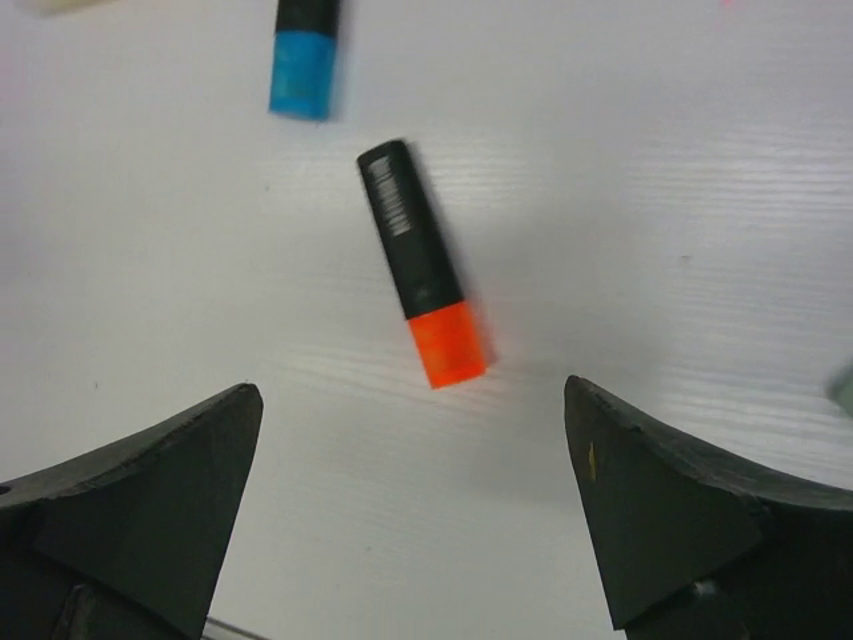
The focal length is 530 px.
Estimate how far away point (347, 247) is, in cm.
24.2
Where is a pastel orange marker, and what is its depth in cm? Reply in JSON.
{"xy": [436, 310], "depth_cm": 21.7}
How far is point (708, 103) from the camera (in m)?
0.186
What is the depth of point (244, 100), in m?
0.245
